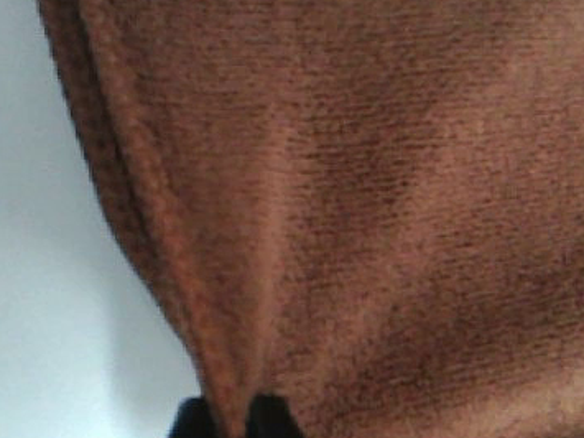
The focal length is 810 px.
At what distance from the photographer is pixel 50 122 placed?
12.9cm

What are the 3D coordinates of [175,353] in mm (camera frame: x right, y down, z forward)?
(-22, 25, 149)

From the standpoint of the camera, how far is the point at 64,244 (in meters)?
0.14

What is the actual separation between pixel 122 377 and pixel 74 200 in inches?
1.37

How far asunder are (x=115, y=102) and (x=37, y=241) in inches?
1.07

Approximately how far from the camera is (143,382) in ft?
0.49

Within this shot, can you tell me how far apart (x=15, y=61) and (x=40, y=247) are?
0.03m

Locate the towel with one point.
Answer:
(413,181)

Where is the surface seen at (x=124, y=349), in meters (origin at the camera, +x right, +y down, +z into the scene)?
(-0.030, 0.024, 0.145)

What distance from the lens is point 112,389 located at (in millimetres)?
146

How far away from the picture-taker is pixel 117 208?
0.13 m

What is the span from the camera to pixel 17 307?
13.4 centimetres

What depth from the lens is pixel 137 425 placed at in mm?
150

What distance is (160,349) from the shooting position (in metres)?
0.15
